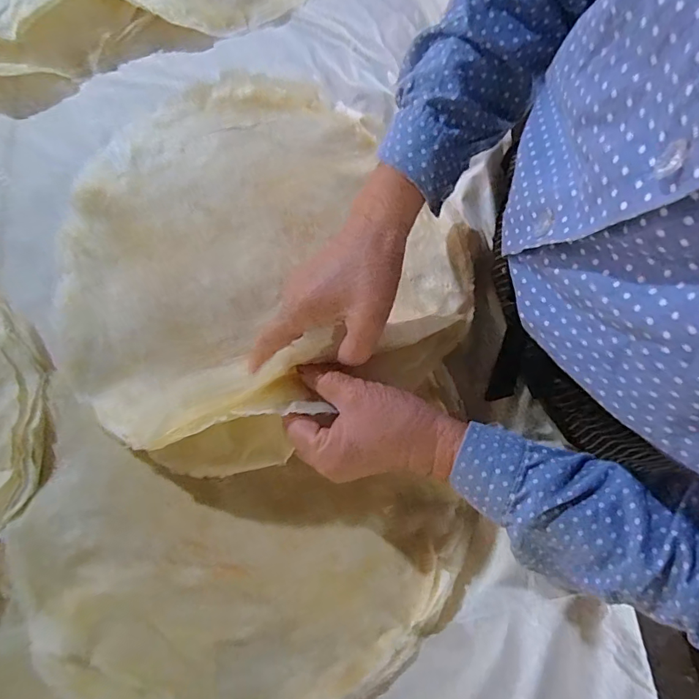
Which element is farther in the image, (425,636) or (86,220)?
(86,220)

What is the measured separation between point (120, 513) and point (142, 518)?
1.8cm

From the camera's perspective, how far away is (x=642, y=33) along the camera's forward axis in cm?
15.5

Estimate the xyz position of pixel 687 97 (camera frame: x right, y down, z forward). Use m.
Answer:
(0.105, -0.078, 0.140)

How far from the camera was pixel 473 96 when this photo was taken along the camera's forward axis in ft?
0.939

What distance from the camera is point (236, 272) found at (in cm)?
42.3

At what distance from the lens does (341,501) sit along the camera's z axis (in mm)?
384

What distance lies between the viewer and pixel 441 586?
1.156 feet

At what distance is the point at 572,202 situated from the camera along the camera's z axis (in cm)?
21.3

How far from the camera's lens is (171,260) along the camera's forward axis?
43.3 centimetres

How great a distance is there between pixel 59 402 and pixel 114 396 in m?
0.053

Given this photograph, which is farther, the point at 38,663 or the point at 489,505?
the point at 38,663

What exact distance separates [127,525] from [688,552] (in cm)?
38.7

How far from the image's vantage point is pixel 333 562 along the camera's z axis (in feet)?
1.222

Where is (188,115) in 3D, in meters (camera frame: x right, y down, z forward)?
(-0.165, -0.240, 0.464)

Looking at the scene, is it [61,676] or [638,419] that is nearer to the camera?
[638,419]

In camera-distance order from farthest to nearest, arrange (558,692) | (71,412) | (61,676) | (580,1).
(71,412) > (558,692) > (61,676) > (580,1)

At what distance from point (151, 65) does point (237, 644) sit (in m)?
0.571

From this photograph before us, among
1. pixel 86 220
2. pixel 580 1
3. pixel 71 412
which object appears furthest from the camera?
pixel 86 220

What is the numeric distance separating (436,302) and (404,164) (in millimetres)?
149

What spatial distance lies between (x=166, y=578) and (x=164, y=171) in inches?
14.83

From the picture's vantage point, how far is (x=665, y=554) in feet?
0.784

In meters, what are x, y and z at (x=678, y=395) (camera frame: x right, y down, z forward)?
(0.132, 0.018, 0.182)
